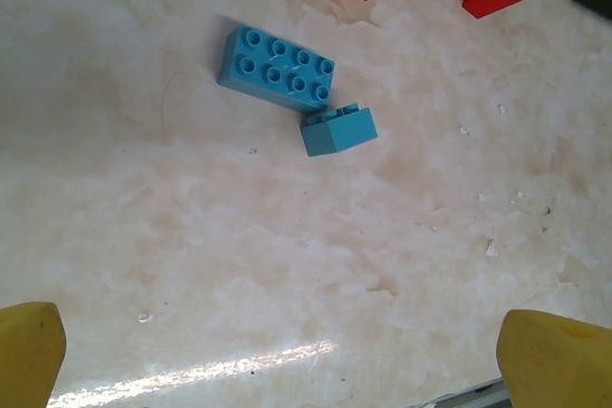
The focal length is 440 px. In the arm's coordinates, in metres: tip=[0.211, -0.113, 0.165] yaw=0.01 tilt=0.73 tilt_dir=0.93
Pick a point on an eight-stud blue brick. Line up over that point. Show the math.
Eight-stud blue brick: at (264, 66)
Spot straight below the gripper: (139, 259)
Error right in the image: about 0.058 m
Error up in the image: about 0.105 m
Image right, in the arm's axes = (cos(yaw), sin(yaw)) = (cos(0.01), sin(0.01)) = (1.000, 0.010)
Image up, in the arm's axes = (-sin(yaw), cos(yaw)) = (-0.010, 1.000)
Move = error right * image right + error up * image up = 0.058 * (1.000, 0.010) + 0.105 * (-0.010, 1.000) = (0.057, 0.106) m
Goal = tip + move = (0.211, -0.113) + (0.057, 0.106) = (0.268, -0.007) m
Length of the move = sqrt(0.057^2 + 0.106^2) = 0.120 m
Lined up already (within 0.02 m)? 0.120 >= 0.02, so no
